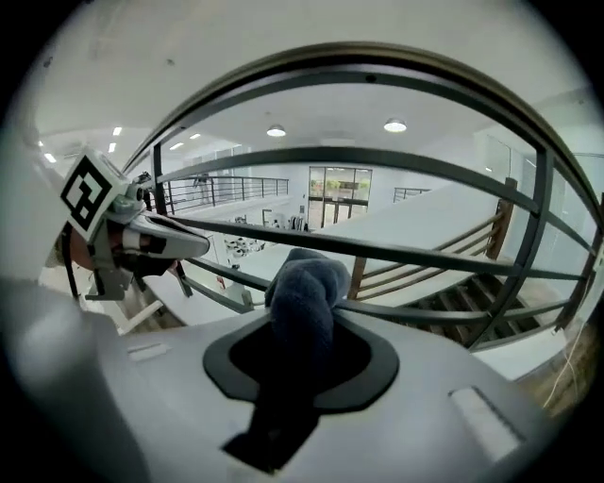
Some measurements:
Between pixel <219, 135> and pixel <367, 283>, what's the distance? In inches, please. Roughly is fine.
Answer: My estimate is 197 inches.
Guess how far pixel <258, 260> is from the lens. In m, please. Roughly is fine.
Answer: I'd say 2.35 metres.
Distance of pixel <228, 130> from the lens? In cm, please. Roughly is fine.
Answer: That's 331 centimetres.
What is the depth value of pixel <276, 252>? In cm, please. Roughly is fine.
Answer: Approximately 219 centimetres.
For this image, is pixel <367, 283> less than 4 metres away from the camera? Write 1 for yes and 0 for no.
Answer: 1
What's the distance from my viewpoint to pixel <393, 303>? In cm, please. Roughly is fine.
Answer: The depth is 170 centimetres.
